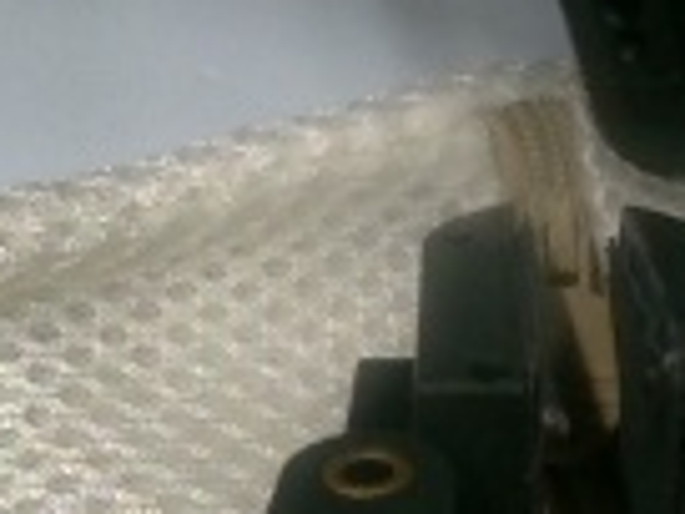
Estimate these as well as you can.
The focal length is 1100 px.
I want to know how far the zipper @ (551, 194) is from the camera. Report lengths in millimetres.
about 106 millimetres
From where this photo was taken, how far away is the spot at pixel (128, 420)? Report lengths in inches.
about 4.3 inches
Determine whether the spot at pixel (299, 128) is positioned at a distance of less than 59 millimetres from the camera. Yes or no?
no
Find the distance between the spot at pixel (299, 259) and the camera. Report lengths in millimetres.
about 108 millimetres
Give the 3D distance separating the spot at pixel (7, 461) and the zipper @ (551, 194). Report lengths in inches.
about 2.3 inches
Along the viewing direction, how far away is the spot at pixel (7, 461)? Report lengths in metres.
about 0.109 metres
